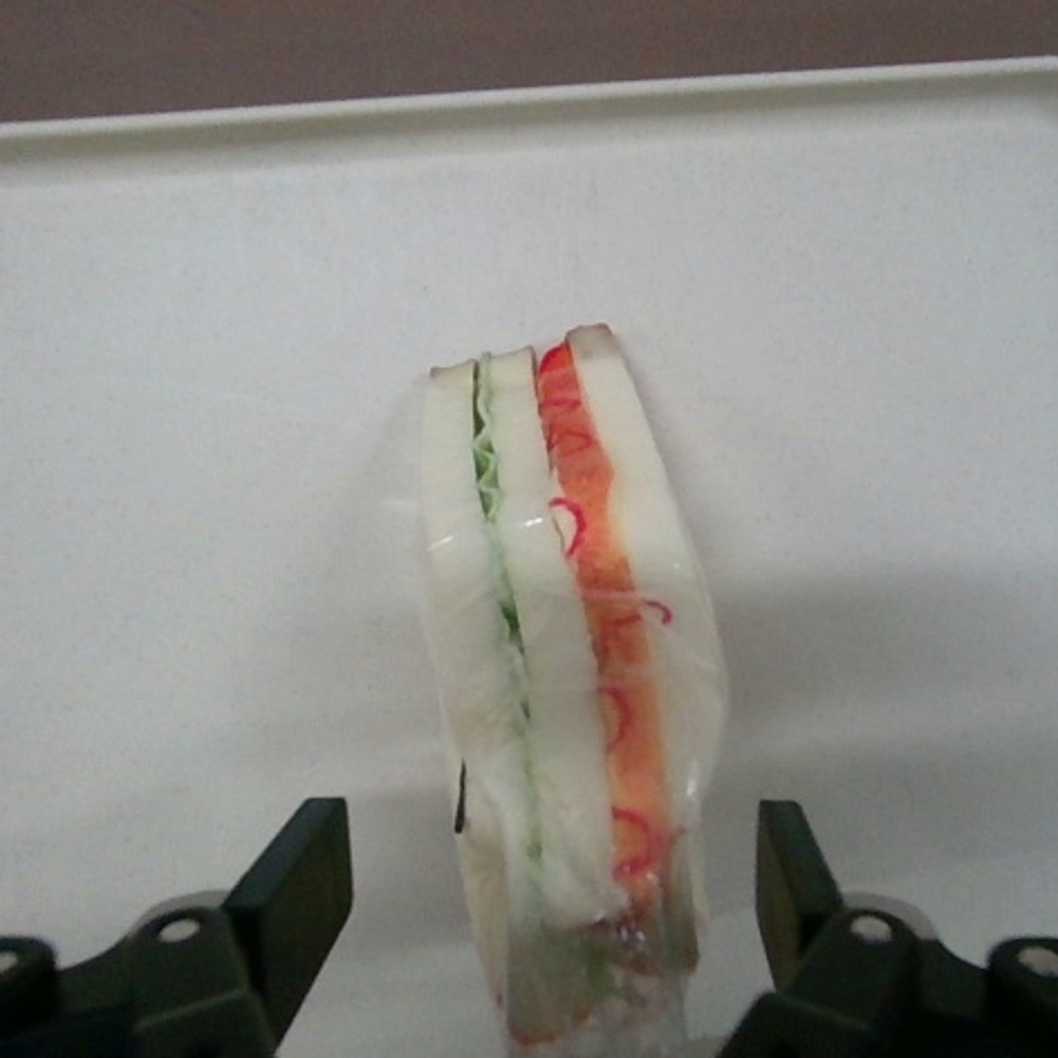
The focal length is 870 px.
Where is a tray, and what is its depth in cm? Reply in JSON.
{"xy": [978, 449], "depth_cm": 22.7}
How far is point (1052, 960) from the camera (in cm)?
10.0
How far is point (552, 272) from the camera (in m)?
0.215
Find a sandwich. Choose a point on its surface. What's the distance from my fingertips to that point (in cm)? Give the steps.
Where the fingertips would meet: at (558, 828), depth ≈ 16.3 cm
Sandwich: at (559, 673), depth ≈ 15.5 cm
Forward = object depth − fingertip depth = 15.5 − 16.3 = -0.8 cm
Right of the fingertips ≈ 0.1 cm
Down from the fingertips ≈ -3.0 cm
Total distance = √(forward² + right² + down²) = √((-0.8)² + 0.1² + (-3.0)²) = 3.1 cm
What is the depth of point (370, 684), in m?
0.220
